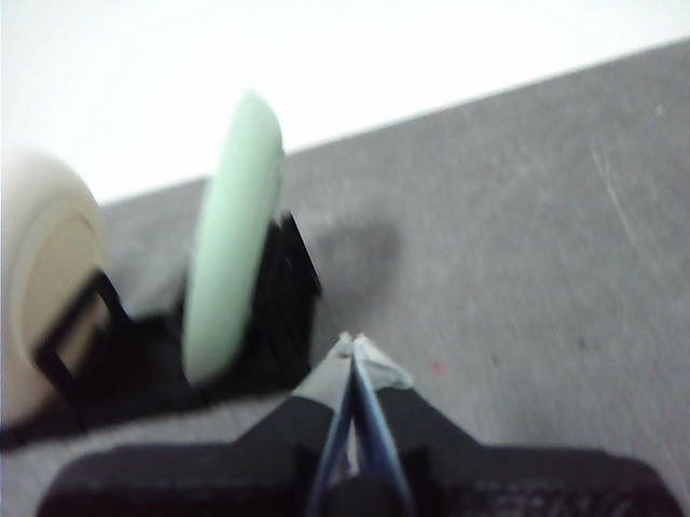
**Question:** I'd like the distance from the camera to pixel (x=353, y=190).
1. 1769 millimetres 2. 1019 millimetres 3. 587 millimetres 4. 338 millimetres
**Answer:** 3

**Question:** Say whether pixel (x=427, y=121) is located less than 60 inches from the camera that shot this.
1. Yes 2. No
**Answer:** 1

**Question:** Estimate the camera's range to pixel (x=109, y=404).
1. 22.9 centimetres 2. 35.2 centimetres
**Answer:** 2

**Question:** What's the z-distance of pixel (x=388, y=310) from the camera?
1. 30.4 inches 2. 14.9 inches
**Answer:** 2

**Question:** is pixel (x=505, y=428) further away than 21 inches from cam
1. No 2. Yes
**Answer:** 1

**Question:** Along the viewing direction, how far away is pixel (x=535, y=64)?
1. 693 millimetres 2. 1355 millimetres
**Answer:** 1

